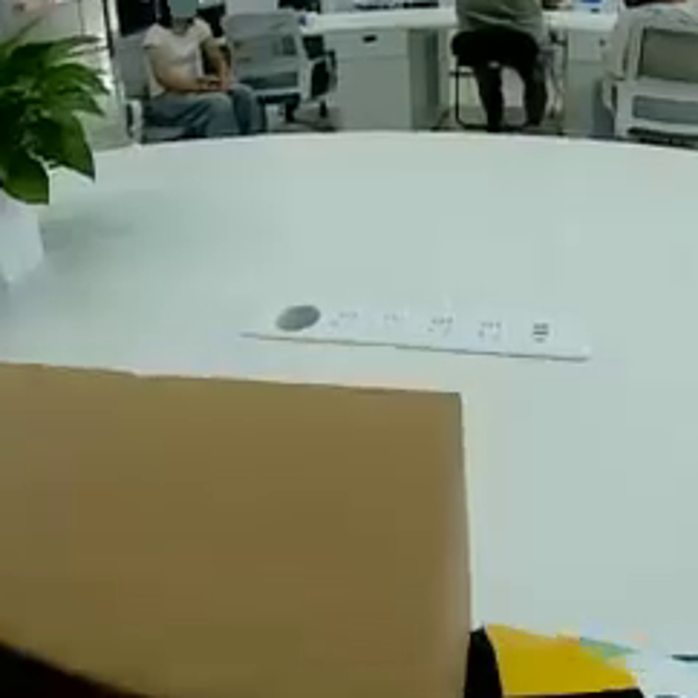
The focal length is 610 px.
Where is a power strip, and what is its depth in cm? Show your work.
Position in the image: (468, 333)
Edges: (264, 318), (587, 341)
Size in the image = sqrt((587 - 264)^2 + (341 - 318)^2) = 324 px
Physical size: about 27.5 cm
Distance = focal length * physical size / size in the image = 610 * 27.5 / 324 = 51.8 cm
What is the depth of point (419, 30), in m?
2.627
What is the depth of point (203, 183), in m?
0.828
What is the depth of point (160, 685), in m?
0.067
